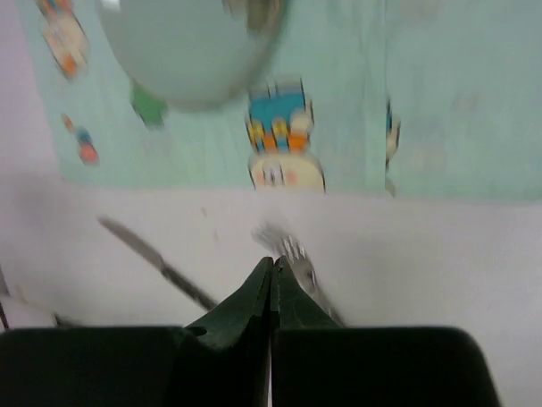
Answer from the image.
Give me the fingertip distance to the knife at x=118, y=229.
33.6 centimetres
